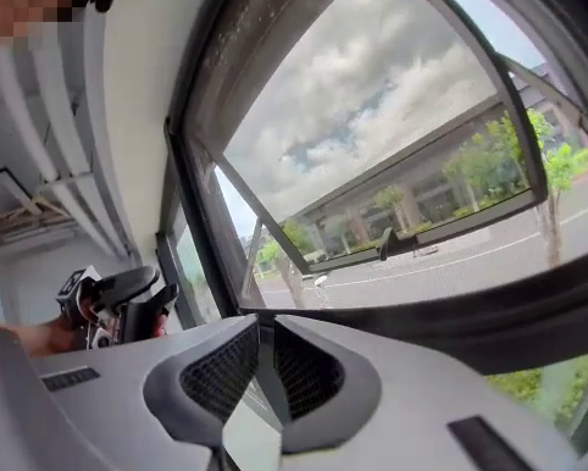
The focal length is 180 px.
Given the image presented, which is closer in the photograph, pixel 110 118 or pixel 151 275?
pixel 151 275

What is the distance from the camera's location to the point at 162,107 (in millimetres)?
491

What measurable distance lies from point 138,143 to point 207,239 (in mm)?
566

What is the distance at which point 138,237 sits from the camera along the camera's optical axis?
1.562 meters

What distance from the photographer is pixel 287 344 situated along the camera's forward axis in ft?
0.296

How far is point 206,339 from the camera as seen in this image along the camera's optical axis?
0.069m

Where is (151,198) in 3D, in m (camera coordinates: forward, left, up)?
(1.038, 0.985, 0.256)

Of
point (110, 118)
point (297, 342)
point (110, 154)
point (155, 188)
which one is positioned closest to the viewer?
point (297, 342)

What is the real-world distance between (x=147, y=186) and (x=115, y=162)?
1.057 feet

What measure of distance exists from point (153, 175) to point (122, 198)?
29.2 cm

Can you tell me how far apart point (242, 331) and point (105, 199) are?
1813 mm

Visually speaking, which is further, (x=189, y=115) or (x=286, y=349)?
(x=189, y=115)

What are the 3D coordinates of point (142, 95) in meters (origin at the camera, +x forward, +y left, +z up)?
(0.393, 0.495, 0.474)

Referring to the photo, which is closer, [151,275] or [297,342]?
[297,342]

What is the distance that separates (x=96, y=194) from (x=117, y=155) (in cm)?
80.5

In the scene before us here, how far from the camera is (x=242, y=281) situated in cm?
58.2

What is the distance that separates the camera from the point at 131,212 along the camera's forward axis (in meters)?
1.050

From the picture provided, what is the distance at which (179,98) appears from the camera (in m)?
0.431

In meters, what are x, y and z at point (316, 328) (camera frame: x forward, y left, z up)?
(0.088, -0.012, -0.046)

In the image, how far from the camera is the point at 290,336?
0.087m

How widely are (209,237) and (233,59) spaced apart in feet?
1.774

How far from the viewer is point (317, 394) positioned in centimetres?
6.9

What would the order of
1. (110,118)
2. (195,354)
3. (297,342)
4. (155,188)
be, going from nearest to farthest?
(195,354), (297,342), (110,118), (155,188)
